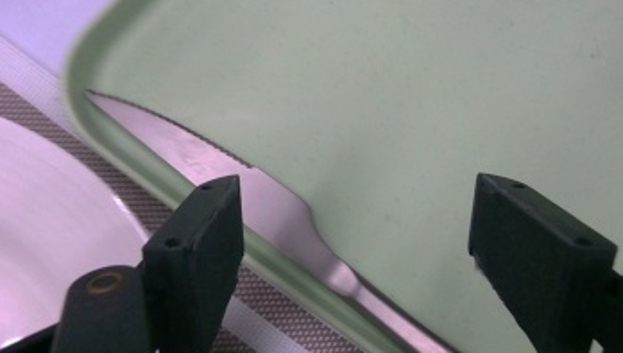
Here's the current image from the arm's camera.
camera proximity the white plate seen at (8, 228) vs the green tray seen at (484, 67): The white plate.
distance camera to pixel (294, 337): 5.8 inches.
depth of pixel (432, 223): 6.2 inches.
